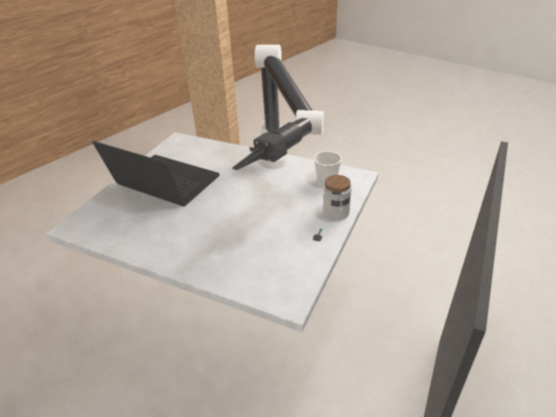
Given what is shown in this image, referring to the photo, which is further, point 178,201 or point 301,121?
point 178,201

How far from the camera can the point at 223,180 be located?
61.71 inches

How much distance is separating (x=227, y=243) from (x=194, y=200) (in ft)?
0.834

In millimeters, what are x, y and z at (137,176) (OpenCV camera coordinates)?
(-463, -106, 1449)

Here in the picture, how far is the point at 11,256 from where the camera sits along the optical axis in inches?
96.01

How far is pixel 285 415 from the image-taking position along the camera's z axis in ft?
5.549

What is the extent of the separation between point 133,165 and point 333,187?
63.6 cm

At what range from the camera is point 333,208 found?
4.400 ft

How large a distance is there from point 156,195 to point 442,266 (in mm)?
1510

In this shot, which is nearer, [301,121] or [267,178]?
[301,121]

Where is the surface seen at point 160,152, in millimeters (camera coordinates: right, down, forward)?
(-467, -221, 1741)

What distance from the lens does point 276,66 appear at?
1.333m

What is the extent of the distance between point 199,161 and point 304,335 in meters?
0.896

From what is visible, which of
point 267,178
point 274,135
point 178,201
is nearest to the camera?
point 274,135

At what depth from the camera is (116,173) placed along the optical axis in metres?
1.509

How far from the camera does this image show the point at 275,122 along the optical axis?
1521 mm

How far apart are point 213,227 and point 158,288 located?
3.295ft

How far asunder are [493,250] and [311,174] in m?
0.718

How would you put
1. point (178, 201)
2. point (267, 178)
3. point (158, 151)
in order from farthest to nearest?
point (158, 151), point (267, 178), point (178, 201)

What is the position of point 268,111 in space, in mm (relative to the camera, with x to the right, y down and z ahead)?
(-32, -326, 1491)

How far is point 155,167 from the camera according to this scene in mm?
1347

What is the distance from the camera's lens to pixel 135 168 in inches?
55.68
